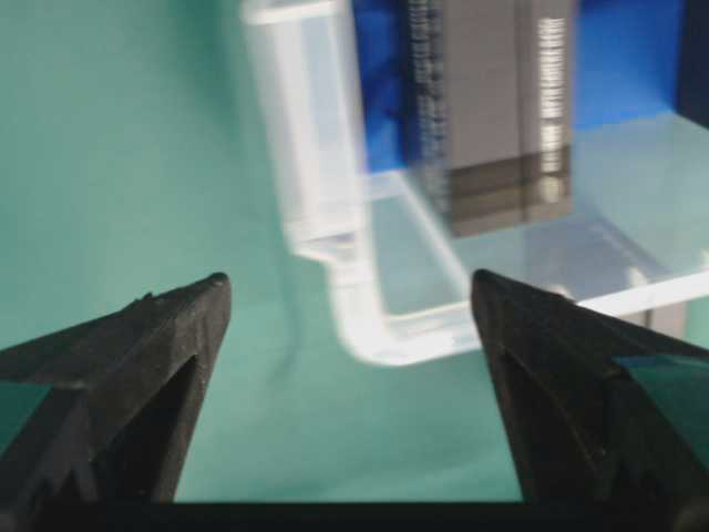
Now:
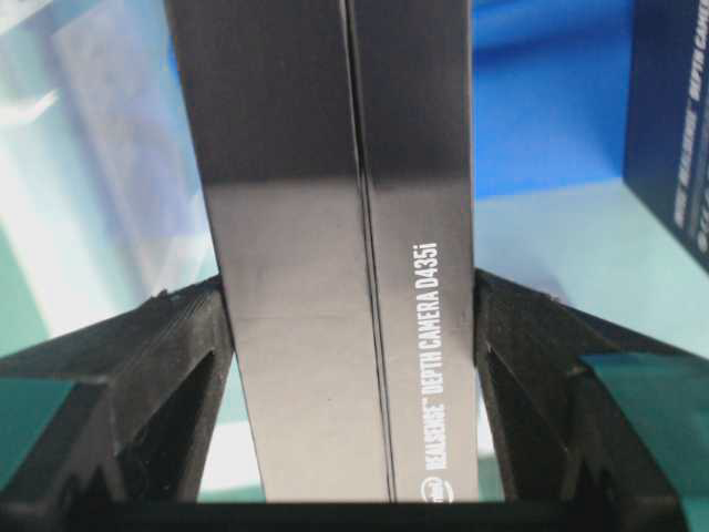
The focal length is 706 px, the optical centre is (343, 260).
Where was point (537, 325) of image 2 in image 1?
on the gripper
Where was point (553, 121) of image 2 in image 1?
[615, 61]
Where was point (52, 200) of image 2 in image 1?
[328, 79]
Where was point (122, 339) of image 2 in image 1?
on the gripper
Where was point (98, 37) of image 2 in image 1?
out of view
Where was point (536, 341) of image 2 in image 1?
on the gripper
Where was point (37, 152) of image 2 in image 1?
[322, 37]
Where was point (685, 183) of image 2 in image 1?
out of view
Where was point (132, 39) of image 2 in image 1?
out of view
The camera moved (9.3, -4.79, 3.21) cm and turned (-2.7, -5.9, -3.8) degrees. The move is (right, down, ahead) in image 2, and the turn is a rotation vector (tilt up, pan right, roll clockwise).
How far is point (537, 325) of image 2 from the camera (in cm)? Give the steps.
Same point in image 1: it moves with the camera, so can't triangulate
Depth by eye ≈ 11.9 cm
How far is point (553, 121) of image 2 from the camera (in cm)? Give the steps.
Same point in image 1: (615, 61)
Lens distortion: small
With the camera's turn undone = (615, 61) rotated by (2.7, 5.9, 3.8) degrees = (722, 36)
Parallax in x = 722 - 553 = 169 px
Pixels from centre = 722 - 343 = 379 px
Depth = (focal length · move right - pixels from centre · move ahead) / parallax = (706 · 9.3 - 379 · 3.21) / 169 = (6565.8 - 1216.59) / 169 = 5349.21 / 169 = 31.7 cm
